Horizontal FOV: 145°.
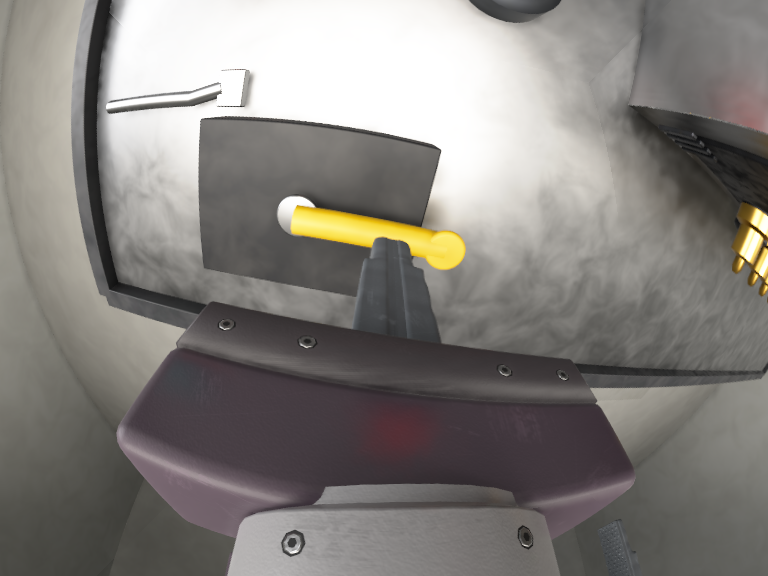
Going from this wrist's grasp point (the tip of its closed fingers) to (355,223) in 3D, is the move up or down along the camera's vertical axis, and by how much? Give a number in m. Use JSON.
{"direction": "up", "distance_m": 0.033}

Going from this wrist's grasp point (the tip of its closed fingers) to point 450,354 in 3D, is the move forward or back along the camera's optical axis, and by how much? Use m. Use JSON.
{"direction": "back", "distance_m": 0.110}

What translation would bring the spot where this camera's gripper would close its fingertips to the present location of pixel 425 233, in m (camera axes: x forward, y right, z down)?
(0.061, 0.032, -0.026)

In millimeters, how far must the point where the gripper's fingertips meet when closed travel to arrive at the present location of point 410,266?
41

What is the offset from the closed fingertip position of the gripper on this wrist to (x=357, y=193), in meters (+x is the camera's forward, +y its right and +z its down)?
(0.067, -0.025, -0.062)

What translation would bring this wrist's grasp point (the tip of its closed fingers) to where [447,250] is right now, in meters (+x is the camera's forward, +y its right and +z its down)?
(0.063, 0.050, -0.012)

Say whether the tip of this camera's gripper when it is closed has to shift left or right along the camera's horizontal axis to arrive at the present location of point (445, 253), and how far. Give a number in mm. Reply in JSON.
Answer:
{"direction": "right", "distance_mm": 49}

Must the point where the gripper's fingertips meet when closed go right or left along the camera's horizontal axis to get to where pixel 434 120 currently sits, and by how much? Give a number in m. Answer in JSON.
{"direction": "right", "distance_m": 0.046}

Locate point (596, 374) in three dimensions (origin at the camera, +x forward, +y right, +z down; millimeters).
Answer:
(417, 365, 149)

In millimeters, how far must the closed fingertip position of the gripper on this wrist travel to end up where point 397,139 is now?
110

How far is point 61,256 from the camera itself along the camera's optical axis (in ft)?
3.682

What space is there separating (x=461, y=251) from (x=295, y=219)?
0.140 m

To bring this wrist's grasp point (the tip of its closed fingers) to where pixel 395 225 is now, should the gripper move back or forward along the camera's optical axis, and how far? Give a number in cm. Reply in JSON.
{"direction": "forward", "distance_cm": 6.0}

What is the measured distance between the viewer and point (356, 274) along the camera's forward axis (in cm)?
29.4

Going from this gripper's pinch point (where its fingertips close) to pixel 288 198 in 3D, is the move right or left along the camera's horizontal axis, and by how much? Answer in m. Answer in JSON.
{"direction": "left", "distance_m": 0.084}

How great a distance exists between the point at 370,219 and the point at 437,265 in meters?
0.069

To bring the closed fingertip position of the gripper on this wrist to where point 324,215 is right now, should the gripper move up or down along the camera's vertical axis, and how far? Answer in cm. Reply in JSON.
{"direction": "up", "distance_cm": 3.9}

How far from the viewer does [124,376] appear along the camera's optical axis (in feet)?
5.502

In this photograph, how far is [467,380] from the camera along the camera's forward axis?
6.8cm
